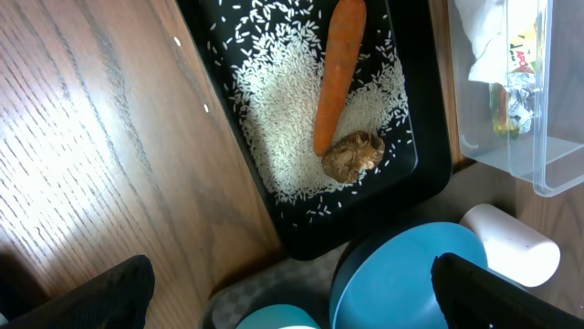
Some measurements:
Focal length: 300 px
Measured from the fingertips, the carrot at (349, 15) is 21 centimetres away.
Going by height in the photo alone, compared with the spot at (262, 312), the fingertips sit higher.
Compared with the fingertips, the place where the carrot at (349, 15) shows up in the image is higher.
